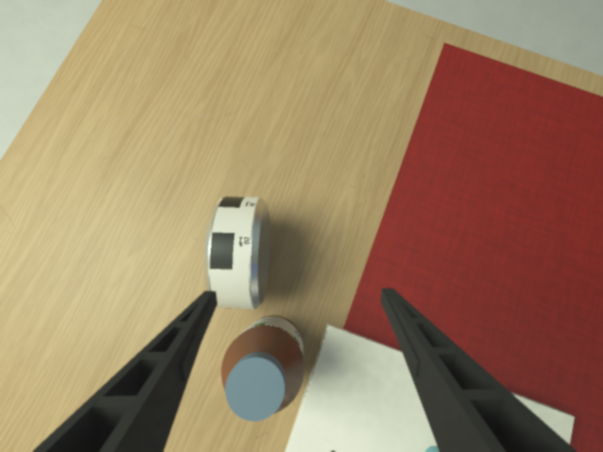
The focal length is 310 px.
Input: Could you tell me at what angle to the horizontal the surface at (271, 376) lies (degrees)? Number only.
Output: 0
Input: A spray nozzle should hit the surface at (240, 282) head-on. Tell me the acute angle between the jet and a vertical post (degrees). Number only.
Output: 34
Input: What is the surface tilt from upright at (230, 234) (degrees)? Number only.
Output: 81
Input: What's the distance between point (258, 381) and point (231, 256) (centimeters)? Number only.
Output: 7.5
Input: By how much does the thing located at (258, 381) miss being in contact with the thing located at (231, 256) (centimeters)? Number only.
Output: 0.9
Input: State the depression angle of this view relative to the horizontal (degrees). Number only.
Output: 79
